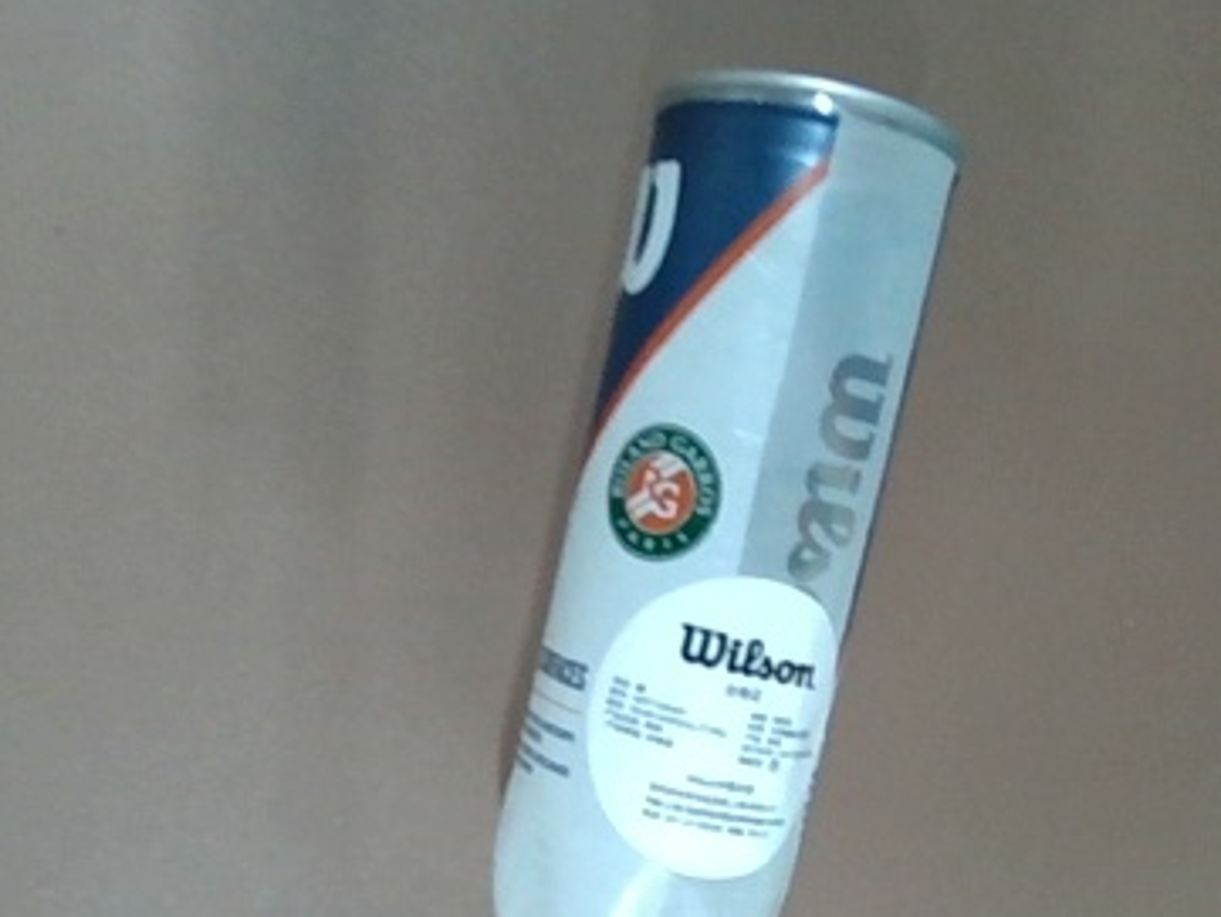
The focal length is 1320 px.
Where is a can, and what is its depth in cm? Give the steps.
Location: (793, 194)
Endpoints: (573, 503), (860, 568)
Size in the image = √((860 - 573)² + (568 - 503)²) = 294 px
Physical size ≈ 6.8 cm
Depth = focal length × physical size / size in the image = 1320 × 6.8 / 294 = 30.5 cm
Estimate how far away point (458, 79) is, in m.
0.34
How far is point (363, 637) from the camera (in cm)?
35.3
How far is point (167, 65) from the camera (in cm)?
32.2
